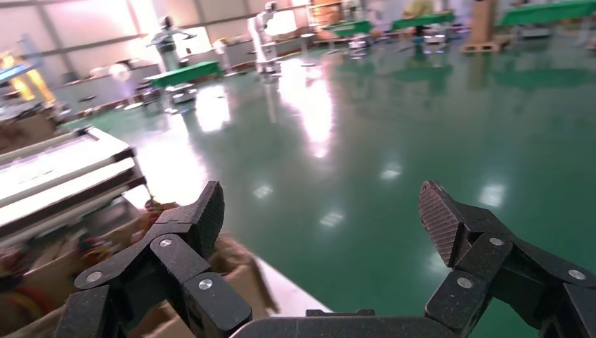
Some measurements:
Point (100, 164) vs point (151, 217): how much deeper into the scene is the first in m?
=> 0.538 m
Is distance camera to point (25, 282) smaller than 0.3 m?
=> No
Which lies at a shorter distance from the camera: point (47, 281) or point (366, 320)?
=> Point (366, 320)
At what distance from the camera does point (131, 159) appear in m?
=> 1.101 m
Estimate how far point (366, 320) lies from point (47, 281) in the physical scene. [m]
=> 0.562 m
